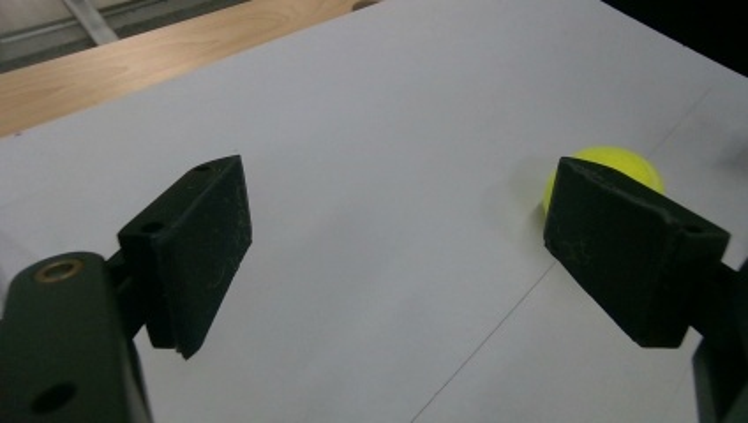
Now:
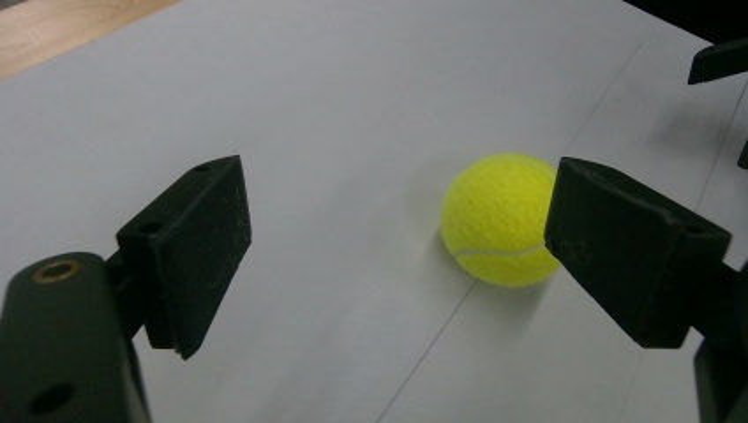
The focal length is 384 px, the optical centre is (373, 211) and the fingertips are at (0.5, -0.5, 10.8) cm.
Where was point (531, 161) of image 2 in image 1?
[635, 155]
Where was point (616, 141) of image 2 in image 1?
[687, 162]
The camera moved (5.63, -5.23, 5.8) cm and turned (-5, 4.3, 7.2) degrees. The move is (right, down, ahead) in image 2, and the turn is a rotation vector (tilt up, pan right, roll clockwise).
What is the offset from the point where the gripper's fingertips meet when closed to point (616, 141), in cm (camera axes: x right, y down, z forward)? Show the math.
In image 1: (687, 162)
Lens distortion: small
Corrected for the turn = (687, 162) rotated by (5, -4.3, -7.2) degrees = (637, 95)
Parallax in y = 95 − 141 = -46 px
Pixels from centre = 95 − 211 = -116 px
Depth = (focal length × move down − pixels from centre × move ahead) / parallax = (384 × (-5.23) − (-116) × 5.8) / (-46) = (-2008.32 − (-672.8)) / (-46) = -1335.52 / (-46) = 29.0 cm
Right of the camera ≈ 18.5 cm
Down from the camera ≈ -5.4 cm
Offset = (right, down, depth) − fingertips = (18.5, -5.4, 29.0) − (0.5, -0.5, 10.8) = (18.0, -4.9, 18.2) cm
Between the fingers? no
